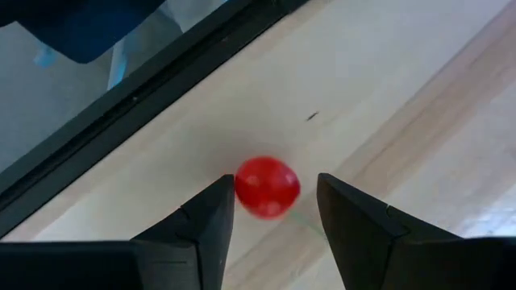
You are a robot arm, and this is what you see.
The estimated depth of the small red ball fruit at (268, 187) from the camera is 3.9 inches.
Measured across, the small red ball fruit at (268, 187) comes to 1.0 inches.
